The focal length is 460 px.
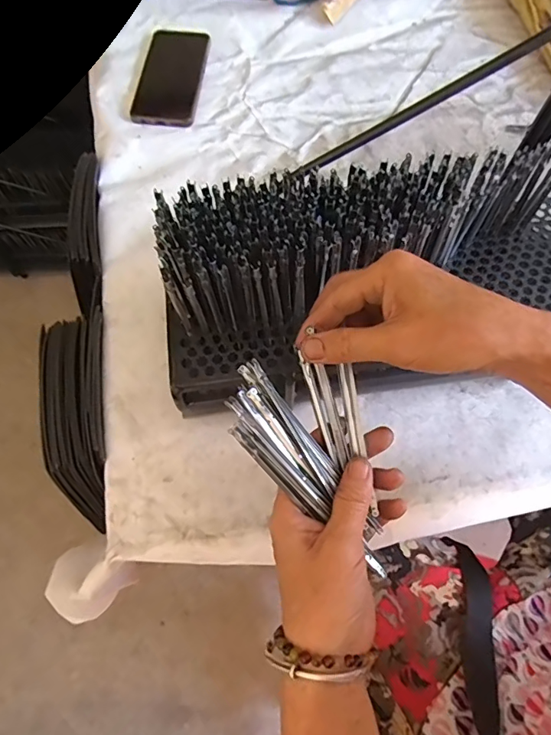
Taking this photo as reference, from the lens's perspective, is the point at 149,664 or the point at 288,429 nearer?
the point at 288,429

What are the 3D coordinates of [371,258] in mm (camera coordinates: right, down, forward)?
(67, -76, 322)

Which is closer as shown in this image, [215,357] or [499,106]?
[215,357]

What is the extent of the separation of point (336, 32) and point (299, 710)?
0.740 m

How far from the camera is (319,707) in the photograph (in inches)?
9.39

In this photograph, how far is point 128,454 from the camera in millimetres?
404

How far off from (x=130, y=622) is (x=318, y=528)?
772 mm

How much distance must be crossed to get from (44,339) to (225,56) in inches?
17.66

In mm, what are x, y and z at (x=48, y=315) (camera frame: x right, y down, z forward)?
(-573, -130, 1168)

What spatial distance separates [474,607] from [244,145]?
537mm

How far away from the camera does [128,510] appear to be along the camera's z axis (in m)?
0.384

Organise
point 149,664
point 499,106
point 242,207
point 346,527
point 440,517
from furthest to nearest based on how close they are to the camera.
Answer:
point 149,664
point 499,106
point 440,517
point 242,207
point 346,527

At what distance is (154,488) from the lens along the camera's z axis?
15.37 inches

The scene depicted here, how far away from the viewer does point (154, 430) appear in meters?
0.411

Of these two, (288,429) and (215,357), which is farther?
(215,357)

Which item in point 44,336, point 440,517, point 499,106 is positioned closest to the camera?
point 440,517

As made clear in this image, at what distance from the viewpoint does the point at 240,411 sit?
0.959ft

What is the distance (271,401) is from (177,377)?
0.290ft

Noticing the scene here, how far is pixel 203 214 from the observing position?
32.2cm

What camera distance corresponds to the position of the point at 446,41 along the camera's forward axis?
618 millimetres

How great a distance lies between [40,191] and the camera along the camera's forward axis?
97.7 cm

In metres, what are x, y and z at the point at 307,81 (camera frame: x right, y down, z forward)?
(0.040, -0.361, 0.584)

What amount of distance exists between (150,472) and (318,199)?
0.260 meters
